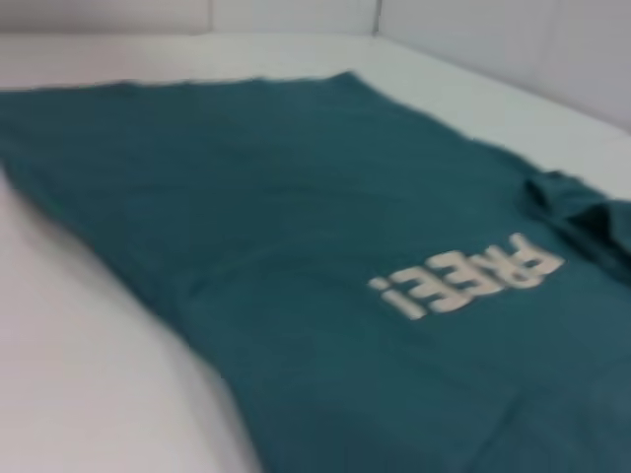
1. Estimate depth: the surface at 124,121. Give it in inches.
24.6 inches
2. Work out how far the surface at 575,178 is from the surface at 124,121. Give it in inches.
18.7 inches
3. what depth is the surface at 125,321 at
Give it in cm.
35.3 centimetres
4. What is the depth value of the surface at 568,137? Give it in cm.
82.3 centimetres
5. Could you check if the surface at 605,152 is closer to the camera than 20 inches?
no
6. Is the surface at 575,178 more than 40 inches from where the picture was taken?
no
